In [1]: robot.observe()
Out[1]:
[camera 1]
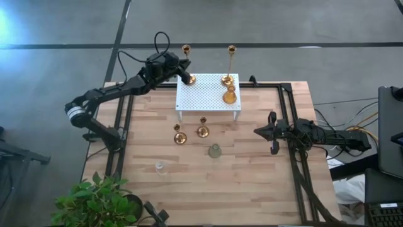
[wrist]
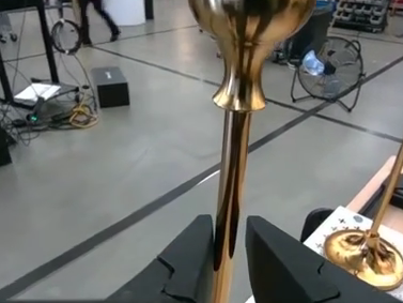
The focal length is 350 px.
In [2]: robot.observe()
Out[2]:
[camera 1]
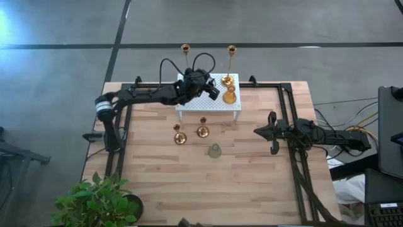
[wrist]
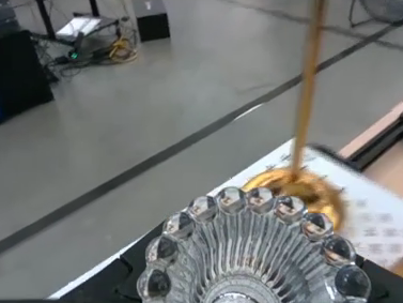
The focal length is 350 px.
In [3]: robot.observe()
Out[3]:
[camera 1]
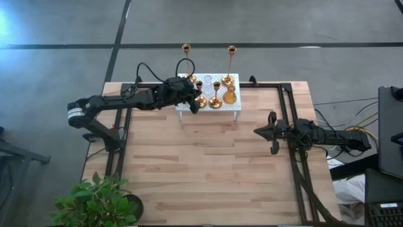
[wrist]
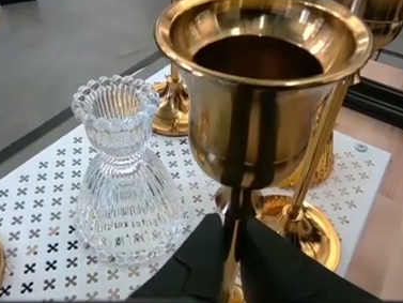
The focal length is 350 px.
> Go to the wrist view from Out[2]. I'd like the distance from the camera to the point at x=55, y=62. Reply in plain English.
Around 270 centimetres.
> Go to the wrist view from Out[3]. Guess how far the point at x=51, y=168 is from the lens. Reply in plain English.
I'd say 24 centimetres.
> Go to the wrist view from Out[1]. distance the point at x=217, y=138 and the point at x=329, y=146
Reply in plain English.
Close to 82 centimetres.
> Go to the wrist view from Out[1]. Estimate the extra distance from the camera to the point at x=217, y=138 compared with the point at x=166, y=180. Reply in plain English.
Something like 48 centimetres.
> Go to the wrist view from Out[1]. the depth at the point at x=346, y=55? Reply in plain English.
349 centimetres from the camera.
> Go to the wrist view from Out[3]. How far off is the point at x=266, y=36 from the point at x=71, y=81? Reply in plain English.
That's roughly 212 centimetres.
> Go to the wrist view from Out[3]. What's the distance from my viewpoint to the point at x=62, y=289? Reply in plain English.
It's about 18 centimetres away.
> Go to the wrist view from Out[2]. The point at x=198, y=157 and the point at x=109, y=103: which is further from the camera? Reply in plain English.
The point at x=109, y=103, it's more distant.
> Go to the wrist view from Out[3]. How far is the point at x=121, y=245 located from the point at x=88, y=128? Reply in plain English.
Around 7 centimetres, point to point.
